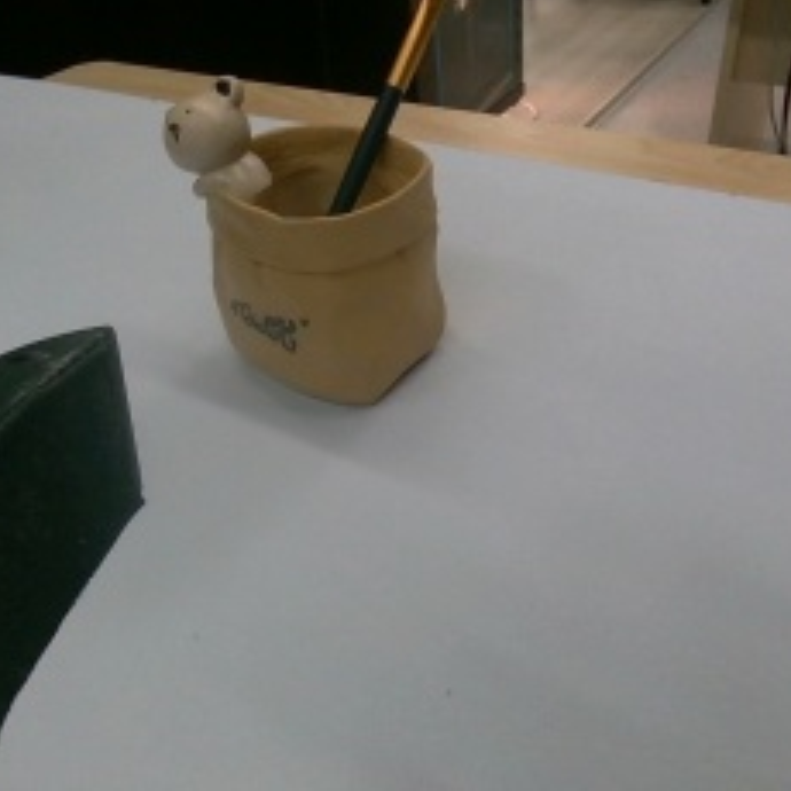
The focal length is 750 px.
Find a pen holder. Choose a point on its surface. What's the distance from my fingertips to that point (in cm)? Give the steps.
Where the fingertips would meet: pixel (520, 421), depth ≈ 11.2 cm
Pen holder: pixel (328, 300), depth ≈ 23.9 cm
Ahead = object depth − fingertip depth = 23.9 − 11.2 = 12.7 cm
Right of the fingertips ≈ -5.1 cm
Down from the fingertips ≈ -3.1 cm
Total distance = √(ahead² + right² + down²) = √(12.7² + (-5.1)² + (-3.1)²) = 14.0 cm
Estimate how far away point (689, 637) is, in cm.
19.3
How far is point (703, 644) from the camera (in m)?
0.19
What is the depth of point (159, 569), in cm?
22.1
